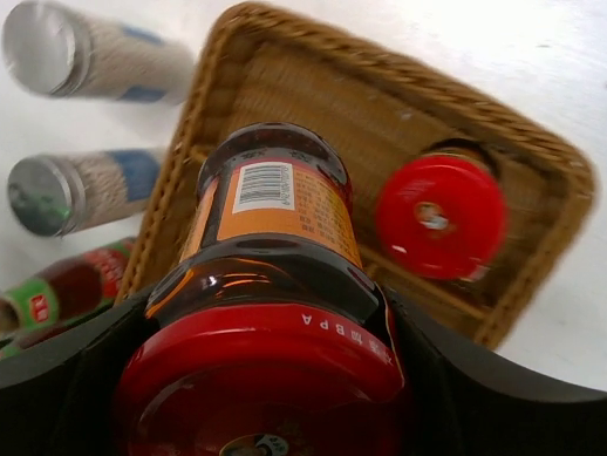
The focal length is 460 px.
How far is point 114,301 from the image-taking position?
1.388ft

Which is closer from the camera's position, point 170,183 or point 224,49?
point 224,49

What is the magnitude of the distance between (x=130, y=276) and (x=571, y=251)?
36.8 centimetres

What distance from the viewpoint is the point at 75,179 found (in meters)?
0.316

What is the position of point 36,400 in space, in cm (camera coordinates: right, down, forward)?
(-4.0, 2.6, 6.7)

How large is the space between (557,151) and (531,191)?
0.194 feet

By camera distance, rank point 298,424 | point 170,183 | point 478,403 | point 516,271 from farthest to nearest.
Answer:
point 170,183, point 516,271, point 298,424, point 478,403

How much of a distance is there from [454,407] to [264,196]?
0.283ft

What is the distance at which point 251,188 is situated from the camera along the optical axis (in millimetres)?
148

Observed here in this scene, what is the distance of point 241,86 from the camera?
39.7cm

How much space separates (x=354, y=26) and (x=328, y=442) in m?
0.347

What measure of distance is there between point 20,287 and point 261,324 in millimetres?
338

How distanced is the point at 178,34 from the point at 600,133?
1.163ft

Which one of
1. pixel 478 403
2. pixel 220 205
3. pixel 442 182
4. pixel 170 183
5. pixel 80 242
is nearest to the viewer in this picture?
pixel 478 403

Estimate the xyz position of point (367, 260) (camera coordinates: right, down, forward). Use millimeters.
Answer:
(48, 25, 347)

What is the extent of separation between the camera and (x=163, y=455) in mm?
93

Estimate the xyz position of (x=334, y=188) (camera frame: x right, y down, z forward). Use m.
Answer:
(0.011, -0.015, 0.172)

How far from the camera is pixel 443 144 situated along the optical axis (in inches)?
13.47

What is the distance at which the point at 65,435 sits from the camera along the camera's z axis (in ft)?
0.247

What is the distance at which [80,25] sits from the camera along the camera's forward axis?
29.1 centimetres

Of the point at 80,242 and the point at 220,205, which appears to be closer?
the point at 220,205

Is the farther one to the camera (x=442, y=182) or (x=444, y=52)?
(x=444, y=52)

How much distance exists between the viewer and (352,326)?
0.091 m
